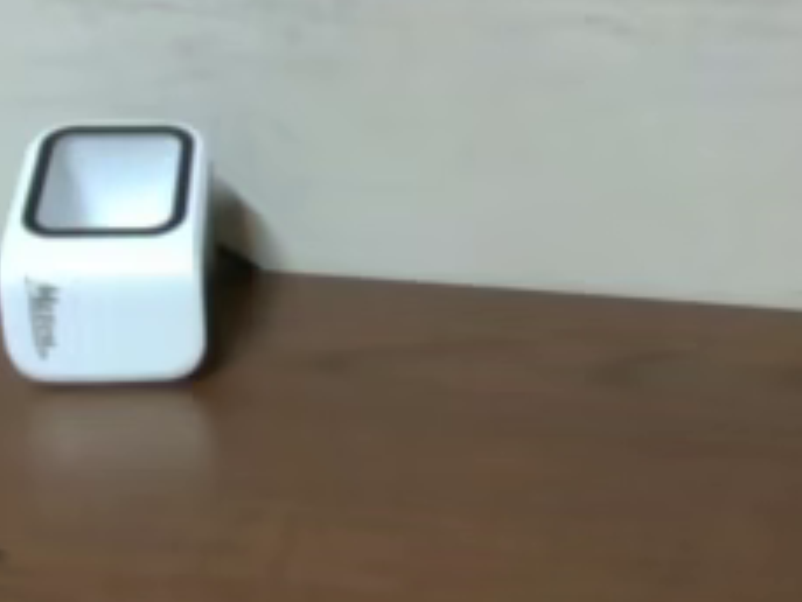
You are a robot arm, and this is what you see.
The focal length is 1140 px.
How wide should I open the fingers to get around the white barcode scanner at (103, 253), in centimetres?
About 8.6 cm
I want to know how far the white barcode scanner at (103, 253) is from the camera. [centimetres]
About 47.8 cm
